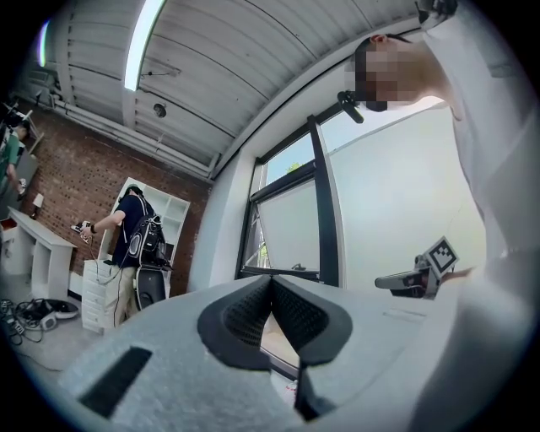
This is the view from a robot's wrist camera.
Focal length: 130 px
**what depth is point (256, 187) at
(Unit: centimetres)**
Around 160.2 centimetres

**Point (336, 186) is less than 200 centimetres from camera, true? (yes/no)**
Yes

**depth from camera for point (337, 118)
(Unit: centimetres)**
Around 102.2 centimetres

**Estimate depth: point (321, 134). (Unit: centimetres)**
Around 103.5 centimetres

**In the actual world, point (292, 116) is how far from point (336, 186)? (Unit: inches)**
Around 39.4 inches

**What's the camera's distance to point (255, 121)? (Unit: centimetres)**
Around 138.0 centimetres

